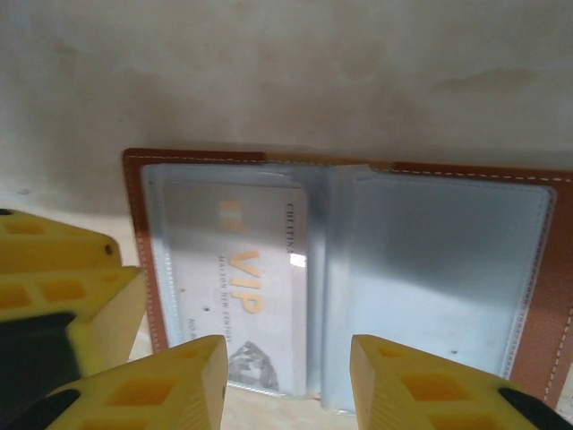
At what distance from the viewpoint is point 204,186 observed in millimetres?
130

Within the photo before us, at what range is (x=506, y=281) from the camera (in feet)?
0.369

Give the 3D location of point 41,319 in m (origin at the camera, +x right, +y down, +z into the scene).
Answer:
(-0.054, 0.022, 0.077)

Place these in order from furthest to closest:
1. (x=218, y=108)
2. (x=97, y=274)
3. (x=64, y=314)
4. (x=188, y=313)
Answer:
(x=188, y=313), (x=218, y=108), (x=97, y=274), (x=64, y=314)

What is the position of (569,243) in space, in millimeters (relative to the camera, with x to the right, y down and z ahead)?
(84, 7, 103)

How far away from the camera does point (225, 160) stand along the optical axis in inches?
5.08

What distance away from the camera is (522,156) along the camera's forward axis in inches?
3.96

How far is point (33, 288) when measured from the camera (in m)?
0.086

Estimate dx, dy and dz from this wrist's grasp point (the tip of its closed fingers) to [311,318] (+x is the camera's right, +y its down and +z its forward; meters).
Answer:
(0.008, 0.001, 0.035)

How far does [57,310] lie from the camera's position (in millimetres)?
81

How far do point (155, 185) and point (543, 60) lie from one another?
13.1 centimetres

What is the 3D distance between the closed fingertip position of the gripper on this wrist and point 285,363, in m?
0.051

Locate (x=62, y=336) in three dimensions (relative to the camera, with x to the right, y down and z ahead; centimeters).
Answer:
(-4.9, 2.5, 7.6)

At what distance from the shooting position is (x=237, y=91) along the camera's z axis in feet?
0.393

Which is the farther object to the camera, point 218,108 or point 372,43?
point 218,108

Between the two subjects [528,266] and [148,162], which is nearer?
[528,266]

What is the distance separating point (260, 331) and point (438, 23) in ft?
0.389

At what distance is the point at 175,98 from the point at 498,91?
0.105m

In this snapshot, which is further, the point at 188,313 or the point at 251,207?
the point at 188,313

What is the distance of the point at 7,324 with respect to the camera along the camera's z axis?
7.2cm

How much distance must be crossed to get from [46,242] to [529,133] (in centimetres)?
14.7

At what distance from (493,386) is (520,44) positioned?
0.085 meters

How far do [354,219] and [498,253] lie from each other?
47 millimetres

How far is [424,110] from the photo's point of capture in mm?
104

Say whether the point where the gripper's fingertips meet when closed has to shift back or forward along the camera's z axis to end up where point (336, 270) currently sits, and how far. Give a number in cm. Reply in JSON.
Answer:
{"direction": "forward", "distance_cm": 2.7}

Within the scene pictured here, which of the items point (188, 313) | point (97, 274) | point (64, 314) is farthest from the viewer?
point (188, 313)

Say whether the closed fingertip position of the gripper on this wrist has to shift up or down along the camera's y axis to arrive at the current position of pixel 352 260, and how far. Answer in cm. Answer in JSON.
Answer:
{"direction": "up", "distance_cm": 2.2}
